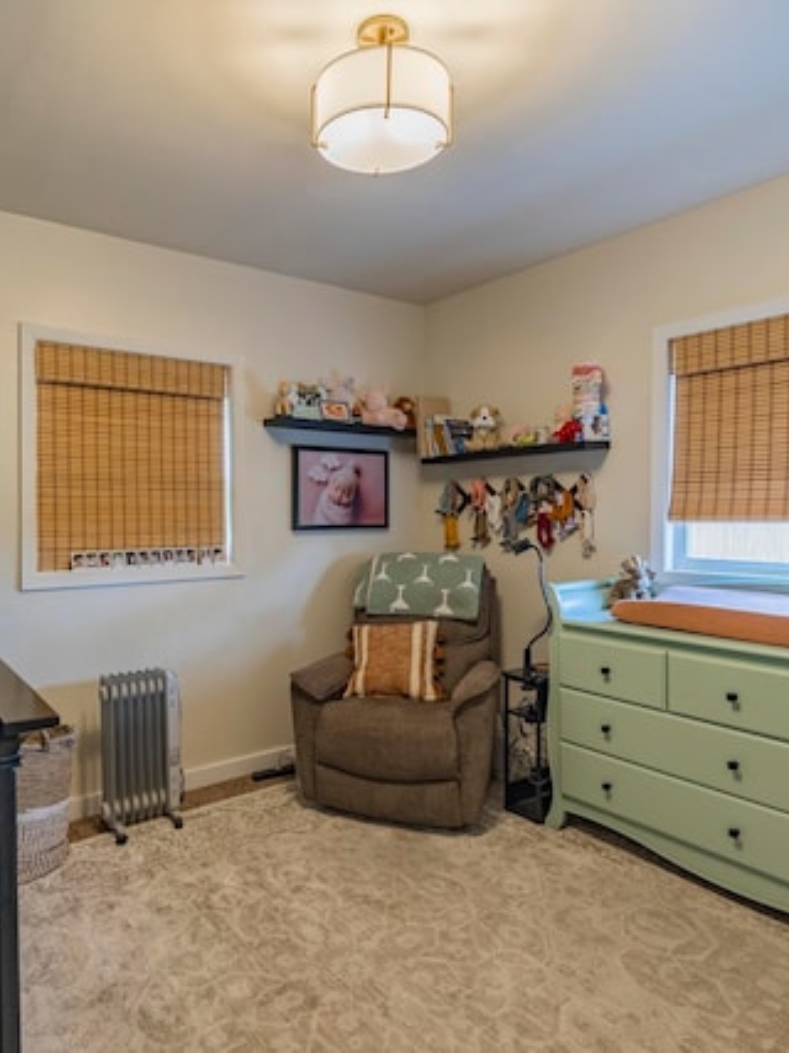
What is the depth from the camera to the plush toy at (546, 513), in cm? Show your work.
Edges: (545, 476), (548, 551)
Real size across the view ≈ 35.9 cm
Size in pixels = √((548 − 545)² + (551 − 476)²) = 75 px
Focal length ≈ 700 px
Depth = focal length × real size / size in pixels = 700 × 35.9 / 75 = 335.1 cm
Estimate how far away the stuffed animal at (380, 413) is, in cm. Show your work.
Edges: (357, 406), (410, 417)
Real size across the view ≈ 28.1 cm
Size in pixels = √((410 − 357)² + (417 − 406)²) = 54 px
Depth = focal length × real size / size in pixels = 700 × 28.1 / 54 = 364.3 cm
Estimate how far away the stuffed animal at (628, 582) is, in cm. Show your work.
Edges: (641, 557), (610, 608)
Real size across the view ≈ 24.1 cm
Size in pixels = √((641 − 610)² + (608 − 557)²) = 60 px
Depth = focal length × real size / size in pixels = 700 × 24.1 / 60 = 281.2 cm
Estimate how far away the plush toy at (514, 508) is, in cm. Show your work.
Edges: (513, 477), (509, 545)
Real size across the view ≈ 34.1 cm
Size in pixels = √((513 − 509)² + (545 − 477)²) = 68 px
Depth = focal length × real size / size in pixels = 700 × 34.1 / 68 = 351.0 cm
